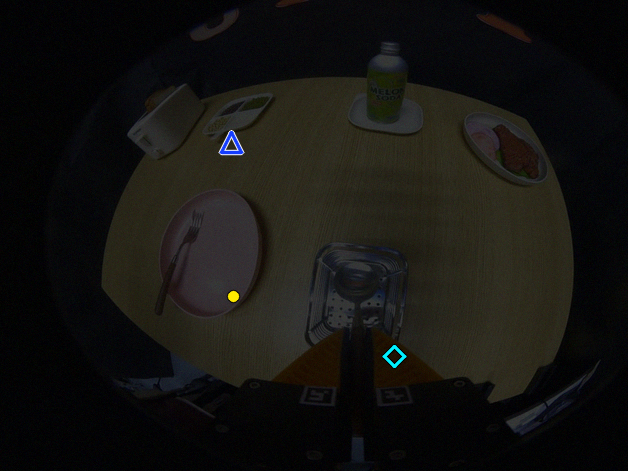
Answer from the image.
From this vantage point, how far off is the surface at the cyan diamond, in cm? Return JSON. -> {"result_cm": 9.2}
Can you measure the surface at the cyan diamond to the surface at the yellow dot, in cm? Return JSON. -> {"result_cm": 23.1}
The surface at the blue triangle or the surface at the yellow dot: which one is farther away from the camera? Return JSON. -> {"result": "surface at the blue triangle"}
